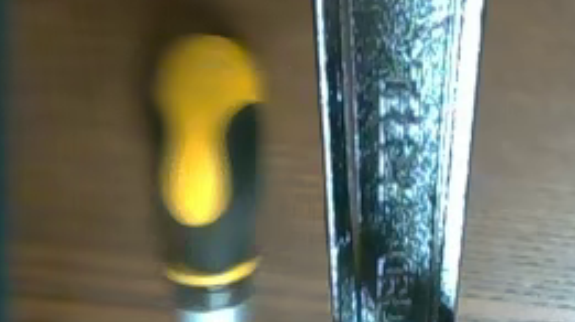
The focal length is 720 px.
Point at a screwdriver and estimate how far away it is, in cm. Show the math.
Pixel: (208, 89)
Endpoints: (168, 222), (254, 222)
Size in pixels = 254 - 168 = 86 px
Real size: about 2.3 cm
Depth = focal length * real size / size in pixels = 720 * 2.3 / 86 = 19.3 cm
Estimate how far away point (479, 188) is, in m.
0.22
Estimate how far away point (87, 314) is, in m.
0.23
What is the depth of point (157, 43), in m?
0.21
